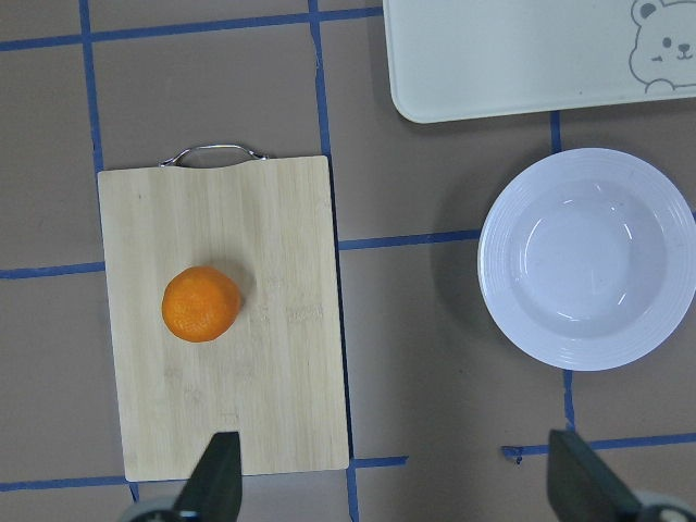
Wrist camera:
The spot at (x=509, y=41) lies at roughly 52.2 cm from the camera.
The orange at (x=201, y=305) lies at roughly 46.5 cm from the camera.
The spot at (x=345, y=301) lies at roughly 54.2 cm from the camera.
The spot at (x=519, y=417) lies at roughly 54.6 cm from the camera.
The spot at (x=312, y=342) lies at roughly 53.7 cm from the camera.
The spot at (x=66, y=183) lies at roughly 54.1 cm from the camera.
